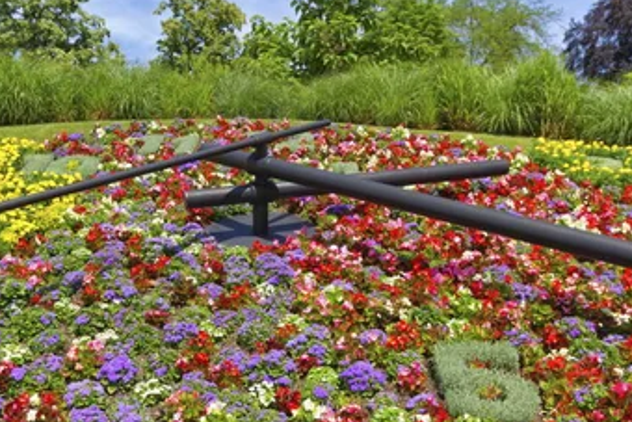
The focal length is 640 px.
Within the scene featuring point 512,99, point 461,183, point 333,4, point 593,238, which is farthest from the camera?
point 333,4

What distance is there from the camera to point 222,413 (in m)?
3.46

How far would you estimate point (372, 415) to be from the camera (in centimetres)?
358

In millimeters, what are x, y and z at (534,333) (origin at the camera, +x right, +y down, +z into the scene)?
(1561, 890, 4683)

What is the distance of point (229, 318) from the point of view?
456cm

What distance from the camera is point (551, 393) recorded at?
12.7 feet

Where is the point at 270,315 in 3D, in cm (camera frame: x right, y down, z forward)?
(-34, 76, 461)

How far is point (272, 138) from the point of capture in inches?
213

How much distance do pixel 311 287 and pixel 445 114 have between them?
7.31 meters

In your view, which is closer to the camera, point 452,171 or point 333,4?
point 452,171

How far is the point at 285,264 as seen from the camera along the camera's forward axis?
533 cm

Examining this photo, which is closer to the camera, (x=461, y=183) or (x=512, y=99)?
(x=461, y=183)

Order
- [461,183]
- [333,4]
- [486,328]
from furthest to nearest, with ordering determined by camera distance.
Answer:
1. [333,4]
2. [461,183]
3. [486,328]

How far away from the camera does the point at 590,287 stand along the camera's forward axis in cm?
498

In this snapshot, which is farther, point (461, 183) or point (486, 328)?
point (461, 183)

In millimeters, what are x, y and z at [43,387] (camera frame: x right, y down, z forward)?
(-1696, 1095, 3746)

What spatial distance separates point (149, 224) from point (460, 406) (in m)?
3.57

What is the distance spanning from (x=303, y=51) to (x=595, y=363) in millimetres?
23072

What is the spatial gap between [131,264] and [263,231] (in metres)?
1.32

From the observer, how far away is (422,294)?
4.89 meters

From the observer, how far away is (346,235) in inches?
230

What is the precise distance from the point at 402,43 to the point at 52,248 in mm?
21580

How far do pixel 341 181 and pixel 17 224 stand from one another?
3.69 m
